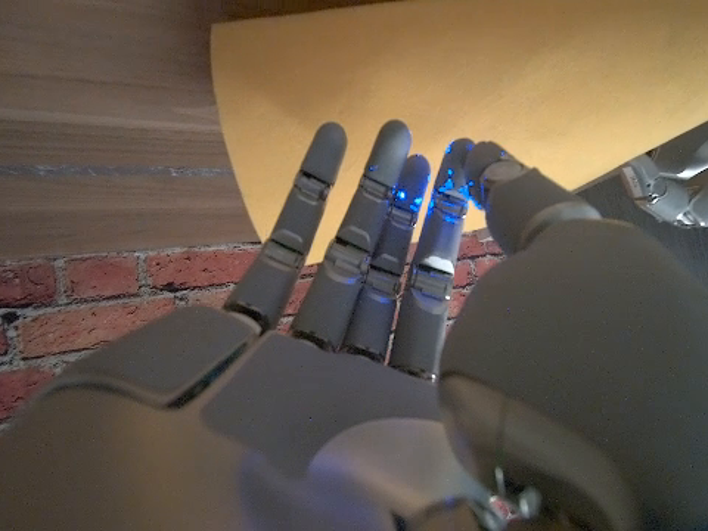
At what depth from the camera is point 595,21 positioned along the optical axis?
158 mm

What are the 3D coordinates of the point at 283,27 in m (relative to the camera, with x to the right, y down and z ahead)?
(-0.034, -0.113, 0.177)

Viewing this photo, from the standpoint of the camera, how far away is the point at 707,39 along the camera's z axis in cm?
15.8

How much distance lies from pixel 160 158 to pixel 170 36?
14.7 centimetres

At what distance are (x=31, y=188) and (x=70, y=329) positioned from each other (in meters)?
0.259

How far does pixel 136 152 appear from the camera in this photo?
0.327 meters

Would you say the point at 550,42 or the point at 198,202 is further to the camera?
the point at 198,202

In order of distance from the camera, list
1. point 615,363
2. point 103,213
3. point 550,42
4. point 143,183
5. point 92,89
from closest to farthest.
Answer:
1. point 615,363
2. point 550,42
3. point 92,89
4. point 143,183
5. point 103,213

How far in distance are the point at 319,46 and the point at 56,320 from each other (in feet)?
1.869

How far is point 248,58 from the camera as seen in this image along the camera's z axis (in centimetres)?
17.5

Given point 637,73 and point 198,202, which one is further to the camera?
point 198,202

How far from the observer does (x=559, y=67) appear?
164 mm

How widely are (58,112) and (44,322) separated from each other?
383mm

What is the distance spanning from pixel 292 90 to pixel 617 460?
18.3cm

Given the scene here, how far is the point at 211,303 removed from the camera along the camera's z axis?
60.2 cm

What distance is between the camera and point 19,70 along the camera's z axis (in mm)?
229

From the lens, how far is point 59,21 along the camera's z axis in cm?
20.3

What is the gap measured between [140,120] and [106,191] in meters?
0.134

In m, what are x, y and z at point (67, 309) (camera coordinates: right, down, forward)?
(-0.417, 0.061, 0.532)

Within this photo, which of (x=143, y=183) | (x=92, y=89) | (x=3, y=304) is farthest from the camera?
(x=3, y=304)

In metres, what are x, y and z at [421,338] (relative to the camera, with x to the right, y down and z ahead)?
(0.026, 0.025, 0.120)

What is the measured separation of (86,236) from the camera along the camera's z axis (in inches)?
19.17

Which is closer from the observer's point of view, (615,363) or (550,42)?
(615,363)
